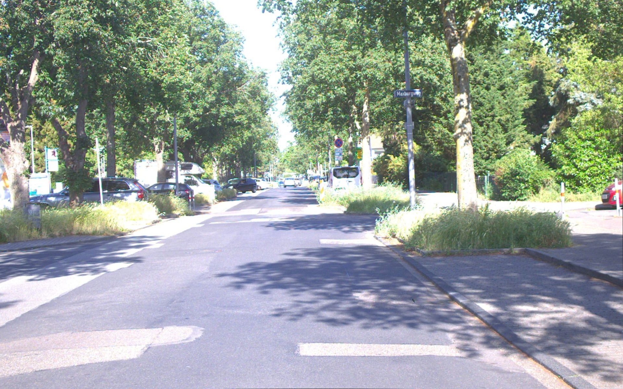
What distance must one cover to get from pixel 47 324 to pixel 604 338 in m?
5.87

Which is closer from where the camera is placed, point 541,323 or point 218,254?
point 541,323

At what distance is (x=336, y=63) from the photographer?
49642 mm

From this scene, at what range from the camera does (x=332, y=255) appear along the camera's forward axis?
814 inches

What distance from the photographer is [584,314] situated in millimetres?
11676

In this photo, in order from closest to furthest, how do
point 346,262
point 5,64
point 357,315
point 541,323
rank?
1. point 541,323
2. point 357,315
3. point 346,262
4. point 5,64

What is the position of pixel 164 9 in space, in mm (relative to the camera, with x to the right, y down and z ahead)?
(-5300, -6542, 40492)

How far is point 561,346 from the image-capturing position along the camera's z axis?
389 inches

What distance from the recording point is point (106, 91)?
43.1 metres

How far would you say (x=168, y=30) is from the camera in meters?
41.4

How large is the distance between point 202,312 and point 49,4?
75.0 feet

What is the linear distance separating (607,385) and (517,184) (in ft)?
125

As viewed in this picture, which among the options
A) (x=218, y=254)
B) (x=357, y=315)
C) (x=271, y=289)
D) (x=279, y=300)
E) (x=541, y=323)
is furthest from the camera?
(x=218, y=254)

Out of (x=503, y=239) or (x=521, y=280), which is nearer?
(x=521, y=280)

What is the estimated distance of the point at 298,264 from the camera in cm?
1886

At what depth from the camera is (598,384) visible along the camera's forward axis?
26.2 ft

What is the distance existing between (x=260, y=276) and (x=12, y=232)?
13660 mm

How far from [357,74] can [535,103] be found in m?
18.4

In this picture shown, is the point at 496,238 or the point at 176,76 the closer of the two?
the point at 496,238

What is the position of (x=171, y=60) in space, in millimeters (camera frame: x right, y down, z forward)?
(-5056, -4762, 40785)

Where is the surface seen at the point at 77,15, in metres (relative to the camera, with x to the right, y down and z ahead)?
(-6.66, -4.99, 31.89)

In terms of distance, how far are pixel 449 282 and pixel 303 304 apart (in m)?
3.18

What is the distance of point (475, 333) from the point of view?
1102cm
